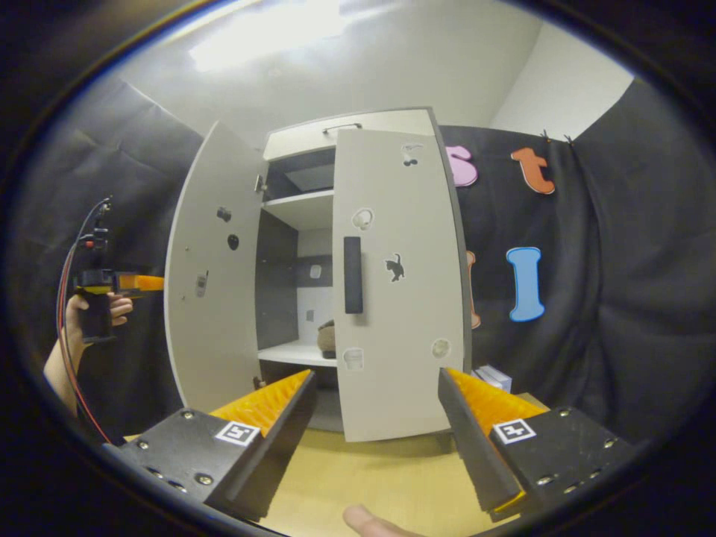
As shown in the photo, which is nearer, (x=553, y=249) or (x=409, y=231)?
(x=409, y=231)

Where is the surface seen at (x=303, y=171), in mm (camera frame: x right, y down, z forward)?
(-189, -370, 728)

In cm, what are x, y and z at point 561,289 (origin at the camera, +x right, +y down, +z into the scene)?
(80.9, 9.2, 69.6)

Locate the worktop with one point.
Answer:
[377, 485]

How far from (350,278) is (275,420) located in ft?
1.053

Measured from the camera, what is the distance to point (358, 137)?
1.537 ft

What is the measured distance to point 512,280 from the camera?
754mm

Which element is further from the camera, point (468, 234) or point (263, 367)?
point (468, 234)

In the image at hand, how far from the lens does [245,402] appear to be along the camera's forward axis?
95 millimetres

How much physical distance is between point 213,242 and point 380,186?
1.212 feet

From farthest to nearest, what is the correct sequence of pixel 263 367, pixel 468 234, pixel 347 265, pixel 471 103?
pixel 471 103, pixel 468 234, pixel 263 367, pixel 347 265

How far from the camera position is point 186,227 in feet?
1.143

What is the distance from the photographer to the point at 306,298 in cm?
84.0

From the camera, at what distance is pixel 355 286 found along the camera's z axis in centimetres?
39.4

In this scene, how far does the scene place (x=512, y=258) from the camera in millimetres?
759

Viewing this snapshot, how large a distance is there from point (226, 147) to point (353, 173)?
0.320 meters

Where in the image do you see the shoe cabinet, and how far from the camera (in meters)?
(346, 276), 0.399 meters

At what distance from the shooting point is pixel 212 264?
0.423m

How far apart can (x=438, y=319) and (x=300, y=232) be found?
0.637m
